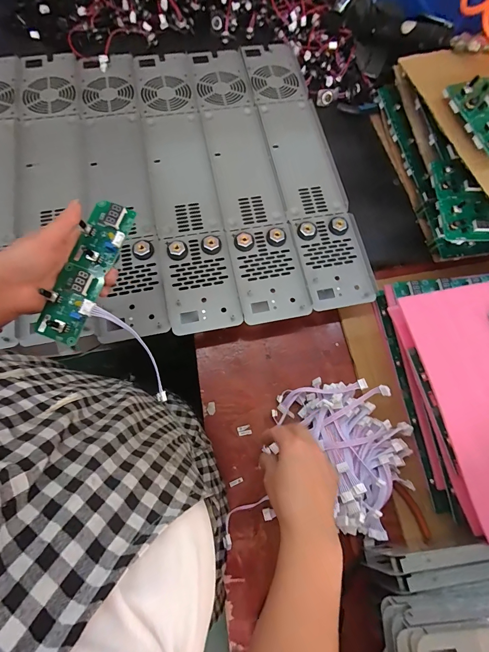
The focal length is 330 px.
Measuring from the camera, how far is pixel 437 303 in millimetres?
418

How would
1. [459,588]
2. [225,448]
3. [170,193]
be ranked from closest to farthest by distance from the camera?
1. [459,588]
2. [225,448]
3. [170,193]

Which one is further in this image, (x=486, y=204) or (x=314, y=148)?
(x=314, y=148)

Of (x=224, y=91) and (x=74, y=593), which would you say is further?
(x=224, y=91)

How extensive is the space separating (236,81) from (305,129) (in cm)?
16.2

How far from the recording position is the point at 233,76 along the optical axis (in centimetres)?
59.3

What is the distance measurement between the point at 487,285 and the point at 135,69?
69.4cm

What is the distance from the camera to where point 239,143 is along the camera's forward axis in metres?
0.554

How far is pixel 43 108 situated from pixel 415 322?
708mm

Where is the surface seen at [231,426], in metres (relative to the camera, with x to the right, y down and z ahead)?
(-0.019, 0.141, 0.460)

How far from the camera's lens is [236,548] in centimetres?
41.6

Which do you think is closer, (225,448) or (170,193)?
(225,448)

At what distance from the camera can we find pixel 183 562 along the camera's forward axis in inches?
7.21

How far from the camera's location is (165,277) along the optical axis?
47.3 centimetres

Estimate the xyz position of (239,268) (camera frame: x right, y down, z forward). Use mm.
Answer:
(-8, -86, 483)

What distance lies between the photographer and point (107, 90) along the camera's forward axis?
57.6 cm

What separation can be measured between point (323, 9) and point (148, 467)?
83.5 cm

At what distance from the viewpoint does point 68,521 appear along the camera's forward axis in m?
0.156

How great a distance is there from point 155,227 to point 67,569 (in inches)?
17.48

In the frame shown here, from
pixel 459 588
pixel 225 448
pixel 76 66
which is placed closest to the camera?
pixel 459 588

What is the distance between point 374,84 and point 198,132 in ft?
1.083

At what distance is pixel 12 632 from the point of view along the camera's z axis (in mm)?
118

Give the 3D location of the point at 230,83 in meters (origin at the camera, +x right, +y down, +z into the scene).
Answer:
(-0.025, -0.441, 0.591)
